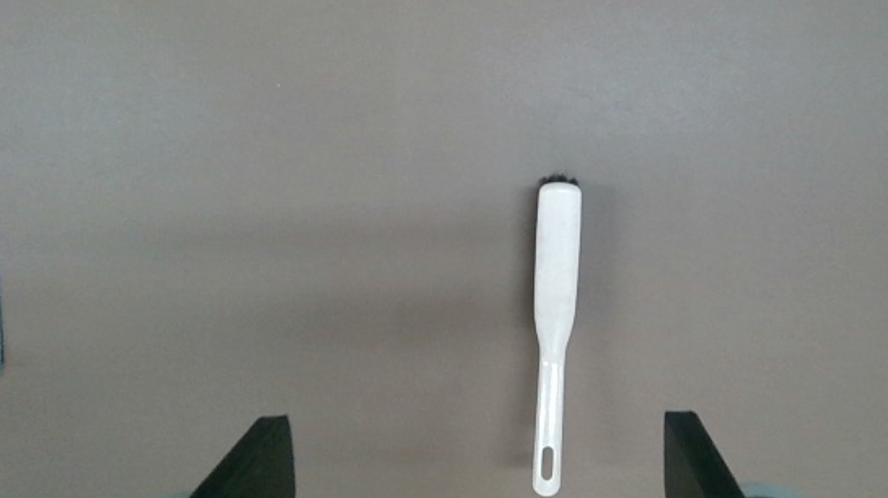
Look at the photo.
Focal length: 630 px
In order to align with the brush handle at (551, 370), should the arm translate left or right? Right
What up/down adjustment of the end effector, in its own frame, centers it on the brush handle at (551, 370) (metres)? 0.146m down
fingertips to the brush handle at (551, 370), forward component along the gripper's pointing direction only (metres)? 0.393m
